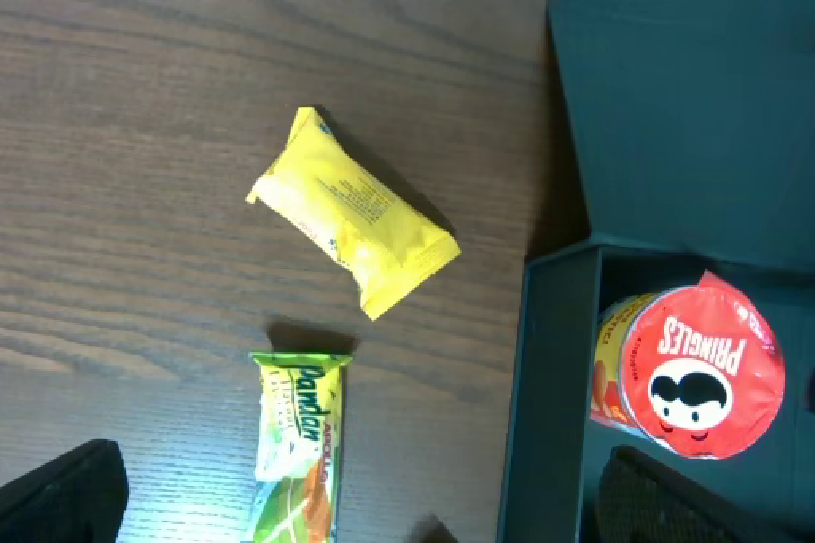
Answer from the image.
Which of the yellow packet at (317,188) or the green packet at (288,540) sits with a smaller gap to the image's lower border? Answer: The green packet.
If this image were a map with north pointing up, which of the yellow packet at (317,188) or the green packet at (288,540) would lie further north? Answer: The yellow packet.
